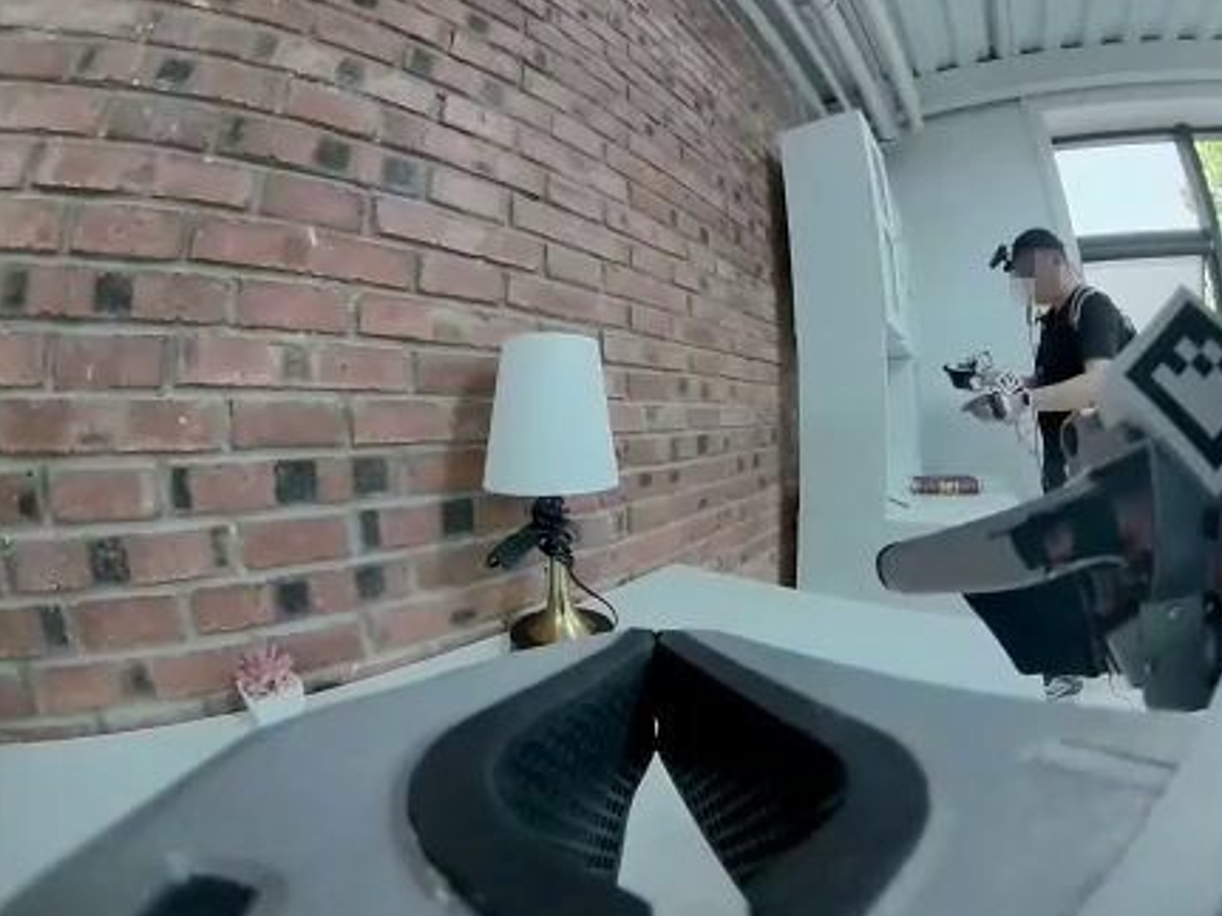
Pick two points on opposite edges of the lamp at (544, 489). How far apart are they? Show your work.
Actual span ≈ 13.1 cm
Opposite edges: (486, 489), (608, 489)
Span in the image = 608 - 486 = 122 px
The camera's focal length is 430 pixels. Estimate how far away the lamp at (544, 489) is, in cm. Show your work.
Distance from the camera = focal length * actual span / span in the image = 430 * 13.1 / 122 = 46.2 cm
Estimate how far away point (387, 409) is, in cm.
43.0
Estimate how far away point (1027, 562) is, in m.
0.13
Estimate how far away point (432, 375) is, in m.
0.47
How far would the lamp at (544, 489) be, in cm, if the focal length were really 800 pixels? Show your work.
Distance from the camera = focal length * actual span / span in the image = 800 * 13.1 / 122 = 85.9 cm
